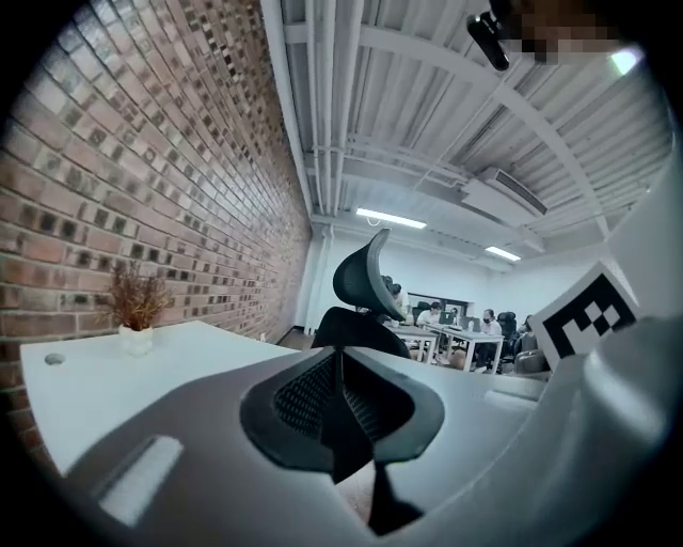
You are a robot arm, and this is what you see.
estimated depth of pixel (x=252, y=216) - 3.6 feet.
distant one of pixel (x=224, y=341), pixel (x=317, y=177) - Pixel (x=317, y=177).
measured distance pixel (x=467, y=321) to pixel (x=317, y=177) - 10.6 feet.
